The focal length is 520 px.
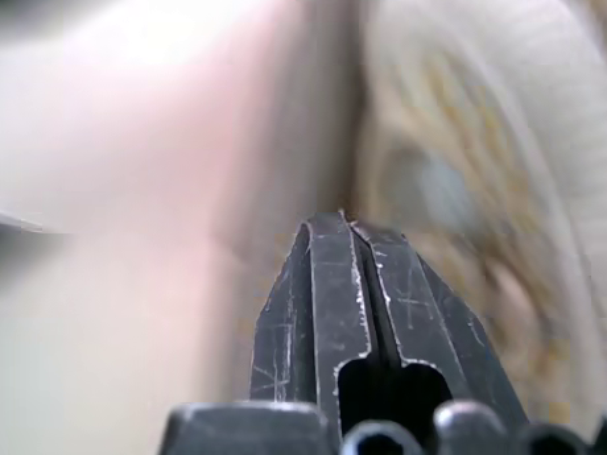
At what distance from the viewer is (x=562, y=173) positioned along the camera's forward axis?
0.106 m

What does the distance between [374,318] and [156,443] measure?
14.1 cm

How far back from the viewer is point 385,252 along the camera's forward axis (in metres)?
0.076

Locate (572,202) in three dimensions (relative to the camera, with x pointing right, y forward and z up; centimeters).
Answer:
(5.5, 10.6, 0.5)

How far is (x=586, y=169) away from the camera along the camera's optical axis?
0.106 meters

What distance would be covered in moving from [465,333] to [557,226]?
0.180 feet

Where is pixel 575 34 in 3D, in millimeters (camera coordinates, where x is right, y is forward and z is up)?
(58, 107, 41)

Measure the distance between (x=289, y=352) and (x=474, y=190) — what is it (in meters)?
0.073

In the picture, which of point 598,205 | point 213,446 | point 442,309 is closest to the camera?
point 213,446

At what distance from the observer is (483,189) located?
0.378ft

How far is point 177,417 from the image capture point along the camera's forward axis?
0.048m

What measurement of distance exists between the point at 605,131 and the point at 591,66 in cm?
1.4

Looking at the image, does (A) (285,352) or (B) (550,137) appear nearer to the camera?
(A) (285,352)

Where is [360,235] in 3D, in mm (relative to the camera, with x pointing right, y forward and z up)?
(9, 81, -1)

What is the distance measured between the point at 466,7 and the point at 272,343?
0.090 meters

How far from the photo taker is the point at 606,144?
107 mm

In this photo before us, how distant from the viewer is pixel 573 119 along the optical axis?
0.350 feet

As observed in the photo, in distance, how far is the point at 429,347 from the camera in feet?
0.204

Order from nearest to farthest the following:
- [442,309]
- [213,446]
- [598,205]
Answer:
1. [213,446]
2. [442,309]
3. [598,205]

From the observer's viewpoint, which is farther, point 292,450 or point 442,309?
point 442,309

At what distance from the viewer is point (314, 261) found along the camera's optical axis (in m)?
0.072

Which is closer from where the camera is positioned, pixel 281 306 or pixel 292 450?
pixel 292 450

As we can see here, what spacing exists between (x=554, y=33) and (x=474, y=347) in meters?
0.077
